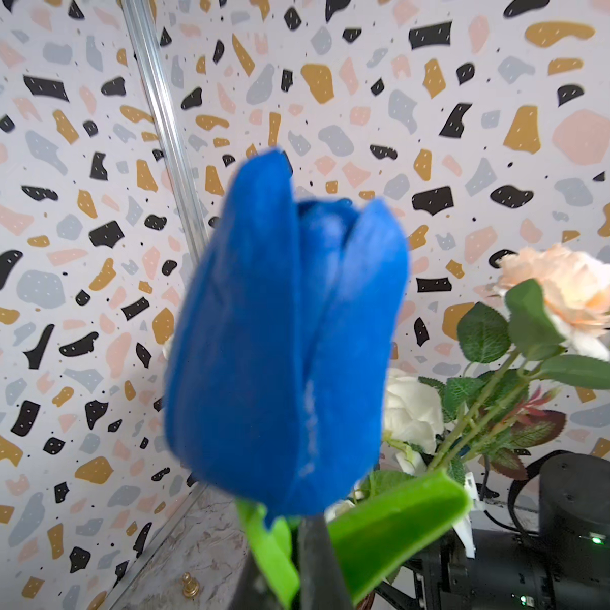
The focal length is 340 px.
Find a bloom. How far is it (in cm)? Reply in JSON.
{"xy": [582, 286], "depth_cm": 18.5}
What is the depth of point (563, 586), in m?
0.236
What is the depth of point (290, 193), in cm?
6.6
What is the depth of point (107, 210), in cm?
56.4
